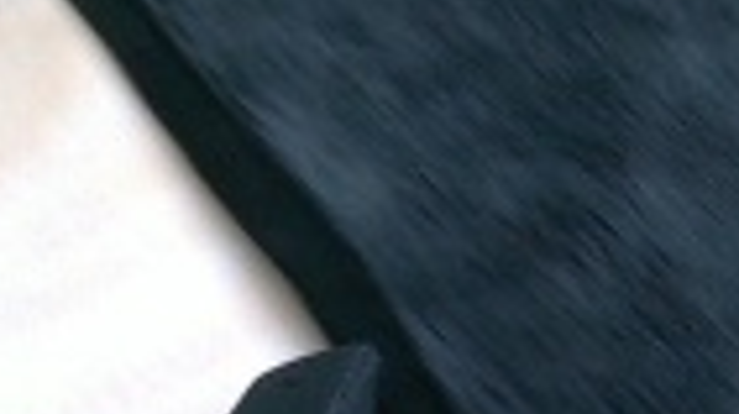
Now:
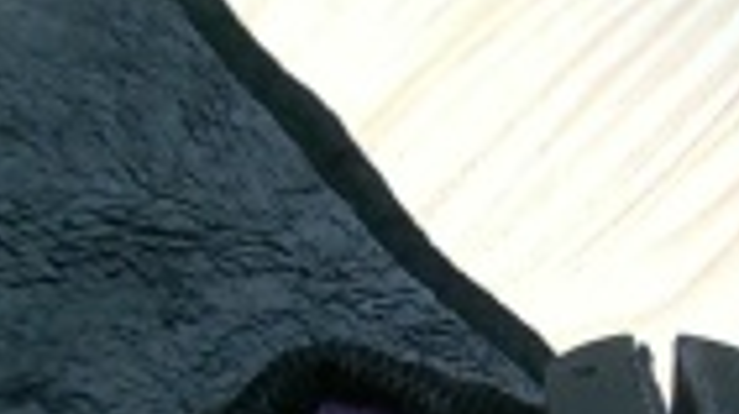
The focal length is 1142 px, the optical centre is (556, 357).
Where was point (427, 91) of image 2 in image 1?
out of view
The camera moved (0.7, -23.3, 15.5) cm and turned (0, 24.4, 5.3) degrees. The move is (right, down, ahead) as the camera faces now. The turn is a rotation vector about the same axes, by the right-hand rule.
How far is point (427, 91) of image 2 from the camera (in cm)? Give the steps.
Match in image 1: out of view, so can't triangulate
Estimated depth ≈ 23.6 cm
